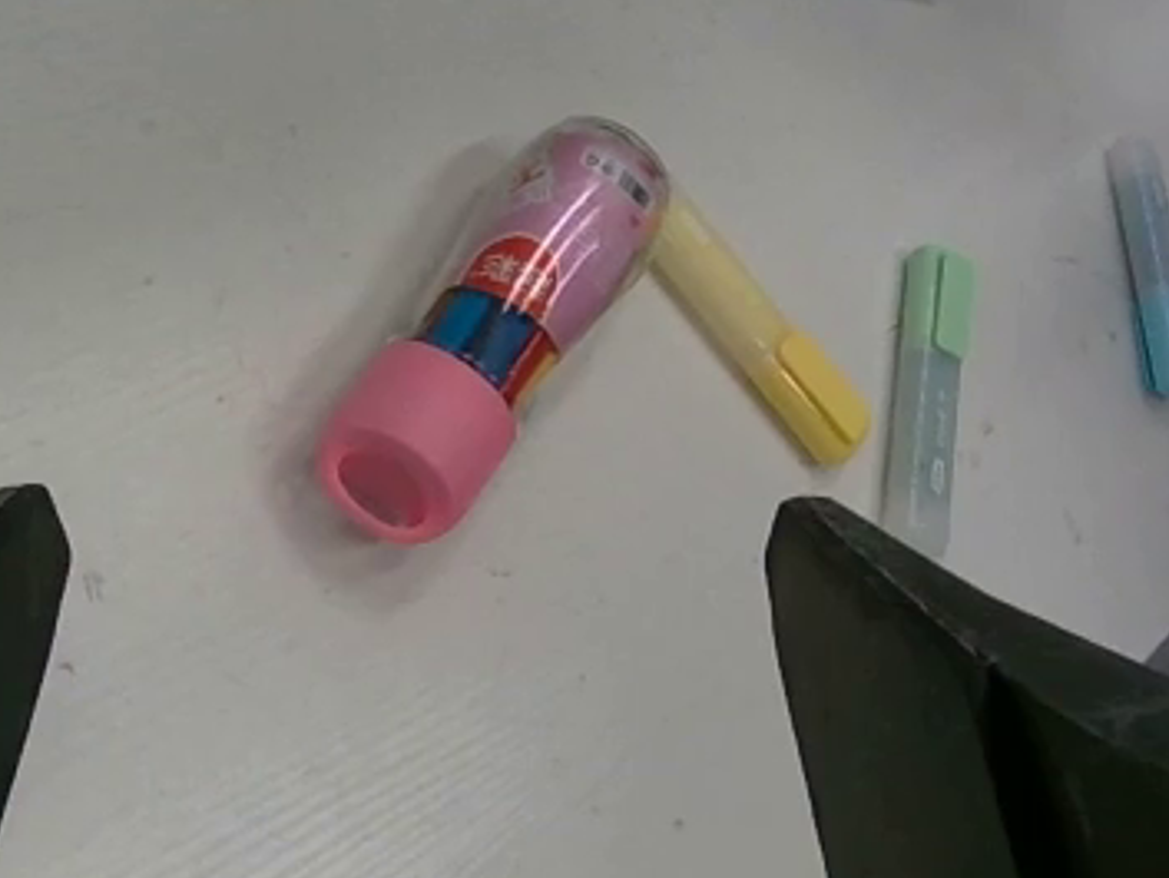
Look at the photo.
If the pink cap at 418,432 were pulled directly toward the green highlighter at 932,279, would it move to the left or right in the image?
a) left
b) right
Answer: b)
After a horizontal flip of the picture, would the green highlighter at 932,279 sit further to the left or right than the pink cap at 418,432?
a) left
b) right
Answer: a)
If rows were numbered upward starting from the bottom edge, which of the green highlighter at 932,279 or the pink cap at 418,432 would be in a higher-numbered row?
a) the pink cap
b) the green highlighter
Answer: b)
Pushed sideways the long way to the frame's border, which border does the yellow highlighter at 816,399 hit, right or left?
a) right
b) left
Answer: b)
